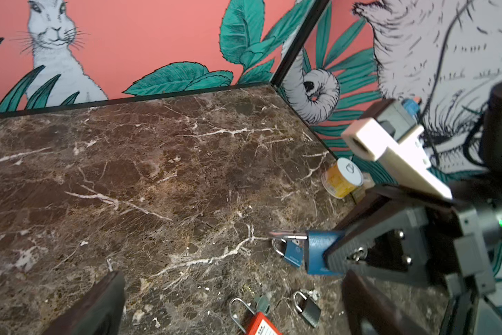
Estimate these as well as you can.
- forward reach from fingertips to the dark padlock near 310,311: 16.8 centimetres
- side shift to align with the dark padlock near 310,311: 13.4 centimetres to the right
